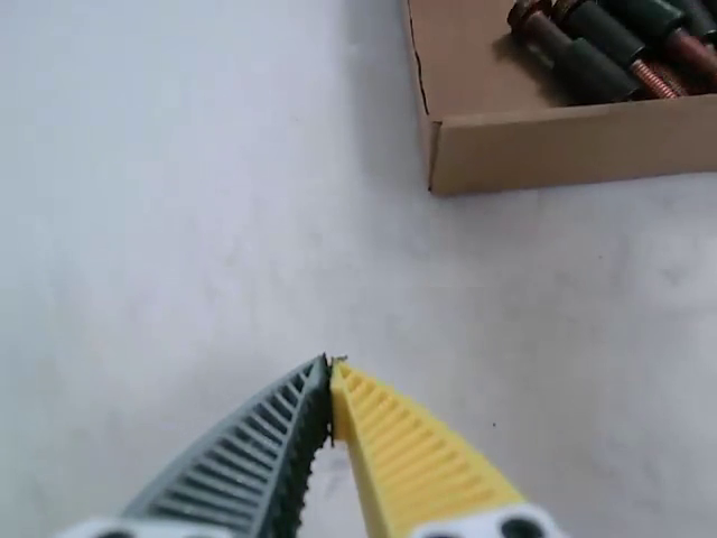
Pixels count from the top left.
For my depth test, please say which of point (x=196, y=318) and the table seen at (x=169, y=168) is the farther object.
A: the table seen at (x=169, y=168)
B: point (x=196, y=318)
A

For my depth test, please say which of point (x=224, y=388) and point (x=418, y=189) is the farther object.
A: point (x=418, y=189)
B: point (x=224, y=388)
A

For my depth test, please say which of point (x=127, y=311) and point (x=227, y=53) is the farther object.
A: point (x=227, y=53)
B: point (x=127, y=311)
A

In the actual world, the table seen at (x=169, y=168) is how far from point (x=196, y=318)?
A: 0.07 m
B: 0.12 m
A

